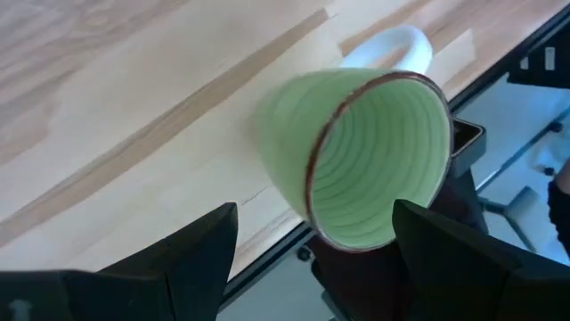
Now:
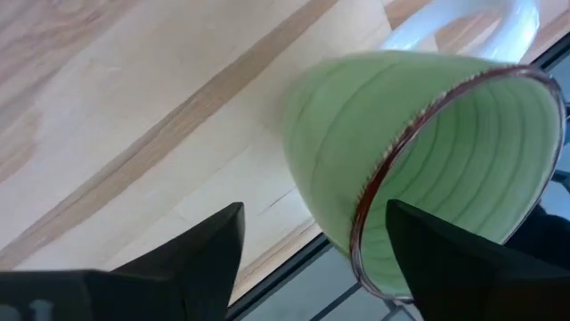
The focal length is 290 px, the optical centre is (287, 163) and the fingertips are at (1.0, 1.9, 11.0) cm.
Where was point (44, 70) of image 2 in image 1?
[68, 67]
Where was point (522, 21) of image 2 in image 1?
[420, 47]
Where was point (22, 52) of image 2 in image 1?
[55, 51]
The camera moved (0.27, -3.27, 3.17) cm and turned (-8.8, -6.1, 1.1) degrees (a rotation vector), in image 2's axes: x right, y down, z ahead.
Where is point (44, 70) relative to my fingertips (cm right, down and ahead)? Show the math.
In image 1: (68, 67)
Lens distortion: small
Corrected for the turn = (68, 67) rotated by (8.8, 6.1, -1.1) degrees = (99, 28)
Parallax in x = 99 - 44 = 55 px
Pixels from centre = 99 - 287 = -188 px
Depth = (focal length * move right - pixels from centre * move ahead) / parallax = (290 * 0.27 - (-188) * 3.17) / 55 = (78.3 - (-595.96)) / 55 = 674.26 / 55 = 12.3 cm
Right of the camera ~ -10.5 cm
Down from the camera ~ -4.0 cm
From the fingertips = (right, down, depth) - fingertips = (-10.5, -4.0, 12.3) - (1.0, 1.9, 11.0) = (-11.5, -5.9, 1.3) cm
Between the fingers? no
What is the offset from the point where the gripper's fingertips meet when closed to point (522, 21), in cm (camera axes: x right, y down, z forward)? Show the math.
In image 1: (420, 47)
Lens distortion: small
Corrected for the turn = (420, 47) rotated by (8.8, 6.1, -1.1) degrees = (470, -21)
Parallax in x = 470 - 522 = -52 px
Pixels from centre = 470 - 287 = 183 px
Depth = (focal length * move right - pixels from centre * move ahead) / parallax = (290 * 0.27 - 183 * 3.17) / (-52) = (78.3 - 580.11) / (-52) = -501.81 / (-52) = 9.7 cm
Right of the camera = (x - centre x) * depth / focal length = (522 - 287) * 9.7 / 290 = 7.9 cm
Down from the camera = (y - centre y) * depth / focal length = (21 - 163) * 9.7 / 290 = -4.7 cm
From the fingertips = (right, down, depth) - fingertips = (7.9, -4.7, 9.7) - (1.0, 1.9, 11.0) = (6.9, -6.6, -1.3) cm
Between the fingers? no
